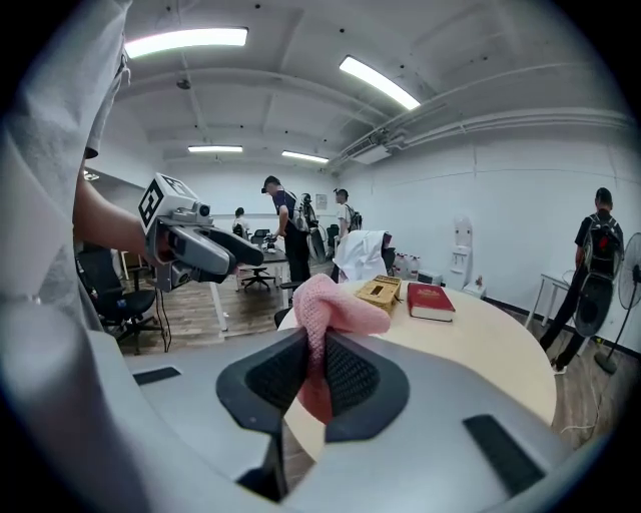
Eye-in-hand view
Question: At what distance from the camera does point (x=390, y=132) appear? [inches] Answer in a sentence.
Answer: Measured from the camera, point (x=390, y=132) is 101.2 in away.

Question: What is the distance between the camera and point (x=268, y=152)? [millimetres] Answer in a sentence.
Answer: Point (x=268, y=152) sits 3756 mm from the camera.

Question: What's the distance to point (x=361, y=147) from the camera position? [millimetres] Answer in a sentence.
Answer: Point (x=361, y=147) has a depth from the camera of 3099 mm.

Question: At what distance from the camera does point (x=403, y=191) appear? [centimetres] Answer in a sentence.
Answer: The camera sees point (x=403, y=191) at a depth of 312.2 cm.

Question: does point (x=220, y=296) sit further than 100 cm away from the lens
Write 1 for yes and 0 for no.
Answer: 1

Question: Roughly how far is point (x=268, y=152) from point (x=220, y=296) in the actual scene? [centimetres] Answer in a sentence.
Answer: distance from point (x=268, y=152) to point (x=220, y=296) is roughly 393.2 cm

